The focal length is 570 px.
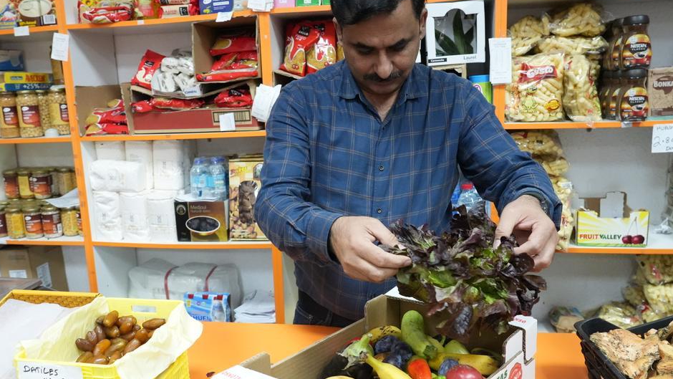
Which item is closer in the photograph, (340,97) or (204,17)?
(340,97)

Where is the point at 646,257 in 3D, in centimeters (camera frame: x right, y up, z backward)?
(144, -32, -272)

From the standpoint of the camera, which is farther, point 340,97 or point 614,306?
point 614,306

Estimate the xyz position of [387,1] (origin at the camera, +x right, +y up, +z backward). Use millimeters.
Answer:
(113, 419, -1287)

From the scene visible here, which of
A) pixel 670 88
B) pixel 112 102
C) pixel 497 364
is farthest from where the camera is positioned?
pixel 112 102

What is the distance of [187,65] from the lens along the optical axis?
2.65 m

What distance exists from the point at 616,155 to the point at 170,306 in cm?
237

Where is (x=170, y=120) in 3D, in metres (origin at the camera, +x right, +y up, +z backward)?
(-0.79, 0.33, -2.66)

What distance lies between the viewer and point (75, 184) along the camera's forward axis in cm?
311

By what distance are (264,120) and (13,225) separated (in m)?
1.49

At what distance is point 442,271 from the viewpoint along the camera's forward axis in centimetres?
100

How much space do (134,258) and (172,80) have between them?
1171 mm

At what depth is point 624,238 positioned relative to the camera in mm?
2535

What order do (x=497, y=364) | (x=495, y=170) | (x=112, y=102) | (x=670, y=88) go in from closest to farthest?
(x=497, y=364), (x=495, y=170), (x=670, y=88), (x=112, y=102)

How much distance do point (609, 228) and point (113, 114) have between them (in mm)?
2350

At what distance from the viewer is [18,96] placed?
2.83 m

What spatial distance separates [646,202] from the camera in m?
2.89

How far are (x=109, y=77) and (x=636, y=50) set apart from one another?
2.48 metres

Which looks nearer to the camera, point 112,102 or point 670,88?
point 670,88

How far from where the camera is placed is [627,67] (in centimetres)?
238

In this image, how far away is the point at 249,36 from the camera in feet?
8.82

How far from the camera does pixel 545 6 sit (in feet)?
8.86

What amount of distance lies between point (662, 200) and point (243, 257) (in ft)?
7.14
